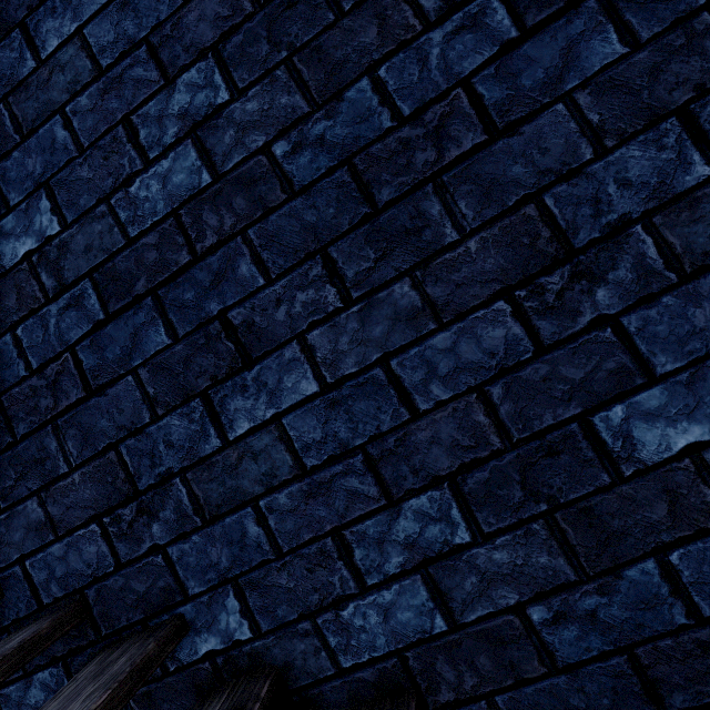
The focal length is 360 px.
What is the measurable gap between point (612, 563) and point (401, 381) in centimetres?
70

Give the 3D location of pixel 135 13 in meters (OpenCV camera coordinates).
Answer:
(-0.73, -1.13, 1.18)

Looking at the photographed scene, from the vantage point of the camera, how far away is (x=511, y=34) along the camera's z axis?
37.4 inches

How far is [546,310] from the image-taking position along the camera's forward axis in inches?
36.8

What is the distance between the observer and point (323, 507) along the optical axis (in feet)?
3.47

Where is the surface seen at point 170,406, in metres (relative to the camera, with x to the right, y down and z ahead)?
(-0.60, 0.17, 1.16)

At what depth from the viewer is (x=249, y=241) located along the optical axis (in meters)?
1.10

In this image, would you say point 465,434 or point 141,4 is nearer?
point 465,434

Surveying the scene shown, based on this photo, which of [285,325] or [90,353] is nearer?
[285,325]

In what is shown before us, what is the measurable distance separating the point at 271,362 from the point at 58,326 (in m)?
0.81

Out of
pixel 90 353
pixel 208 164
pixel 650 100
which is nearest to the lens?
pixel 650 100

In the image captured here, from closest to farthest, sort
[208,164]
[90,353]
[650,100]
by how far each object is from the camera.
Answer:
[650,100]
[208,164]
[90,353]

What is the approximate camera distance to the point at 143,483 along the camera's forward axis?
118 centimetres

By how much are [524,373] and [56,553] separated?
1.67 meters

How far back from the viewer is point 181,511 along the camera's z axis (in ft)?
3.78

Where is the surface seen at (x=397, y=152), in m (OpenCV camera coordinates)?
(0.12, -0.58, 1.01)

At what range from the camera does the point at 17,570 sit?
4.22 feet

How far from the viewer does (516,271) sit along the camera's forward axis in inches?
37.4

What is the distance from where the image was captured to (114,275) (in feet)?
3.93

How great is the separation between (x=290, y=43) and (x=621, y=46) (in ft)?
2.96

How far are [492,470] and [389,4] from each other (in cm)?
134

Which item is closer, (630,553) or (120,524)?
(630,553)

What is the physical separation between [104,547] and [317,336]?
1.04 meters
